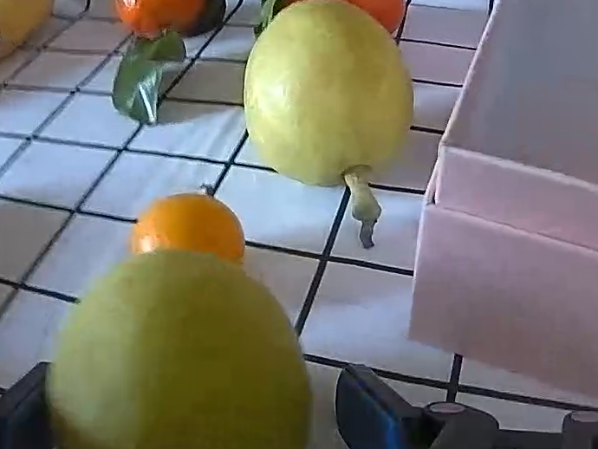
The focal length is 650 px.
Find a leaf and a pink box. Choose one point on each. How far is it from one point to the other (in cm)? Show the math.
Leaf: pixel (149, 59), depth ≈ 27.7 cm
Pink box: pixel (559, 262), depth ≈ 12.6 cm
Difference in the image plane ≈ 12.8 cm
Depth difference = 27.7 − 12.6 = 15.1 cm
Distance = √(difference in the image plane² + depth difference²) = √(12.8² + 15.1²) = 19.8 cm
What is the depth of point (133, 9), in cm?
31.2
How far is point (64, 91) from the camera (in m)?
0.310
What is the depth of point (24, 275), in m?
0.217
